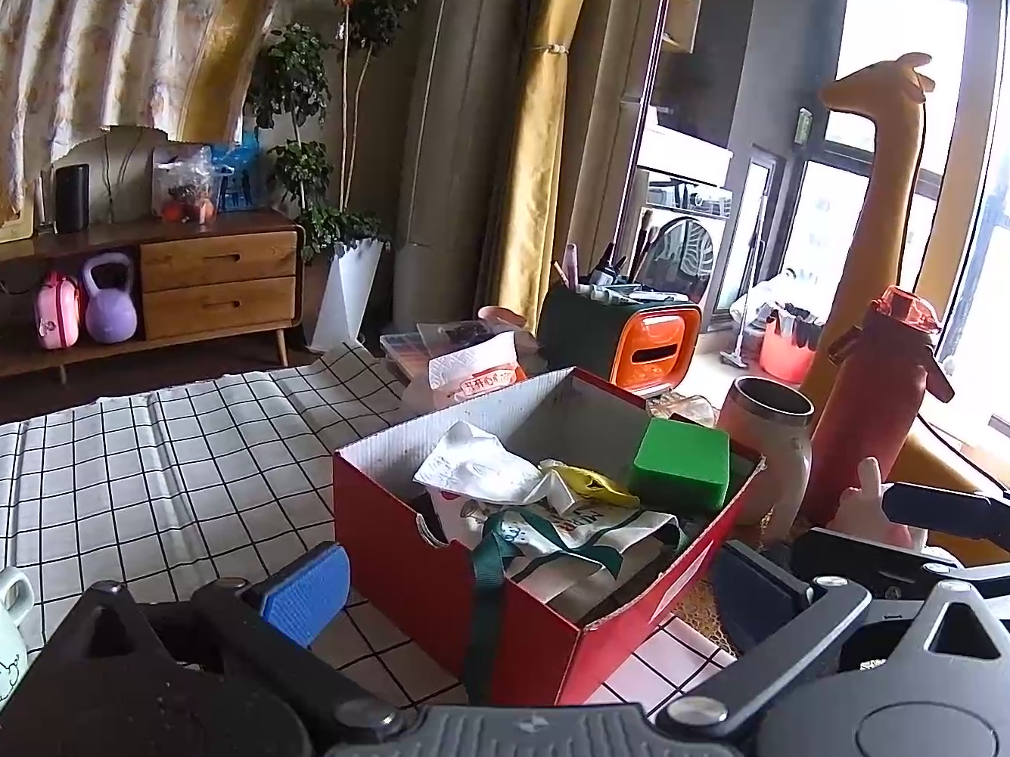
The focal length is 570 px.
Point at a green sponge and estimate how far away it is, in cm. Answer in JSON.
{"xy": [682, 465], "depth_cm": 38.6}
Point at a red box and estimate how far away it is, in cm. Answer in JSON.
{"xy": [573, 417], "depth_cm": 55.3}
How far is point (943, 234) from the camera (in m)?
0.985
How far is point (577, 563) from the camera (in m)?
0.310
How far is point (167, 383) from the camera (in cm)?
145.1
